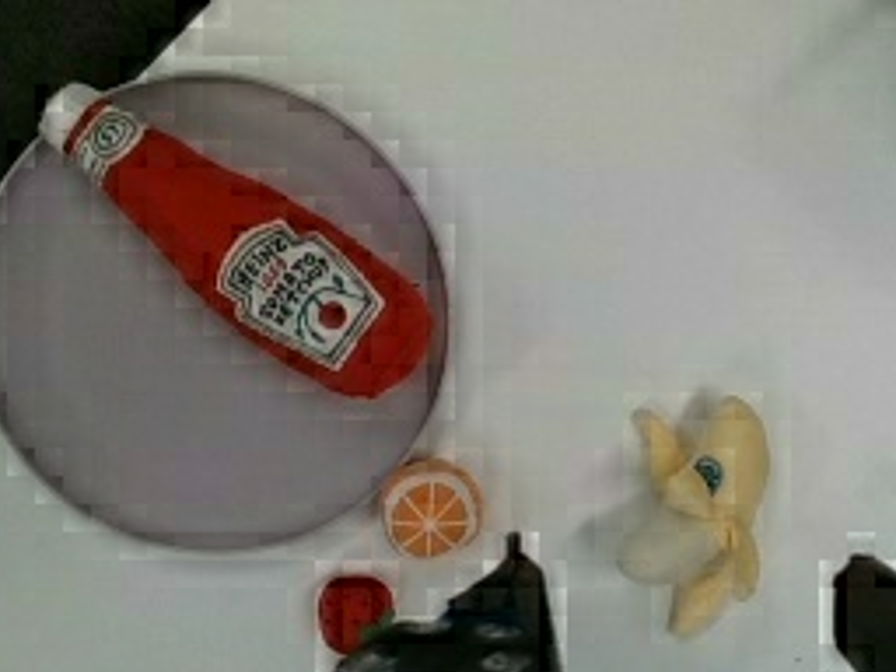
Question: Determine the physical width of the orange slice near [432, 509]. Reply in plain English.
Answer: Width-wise, the orange slice near [432, 509] comes in at 5.0 centimeters.

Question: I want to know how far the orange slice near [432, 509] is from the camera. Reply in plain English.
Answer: The estimated depth of the orange slice near [432, 509] from the camera is 54.4 centimeters.

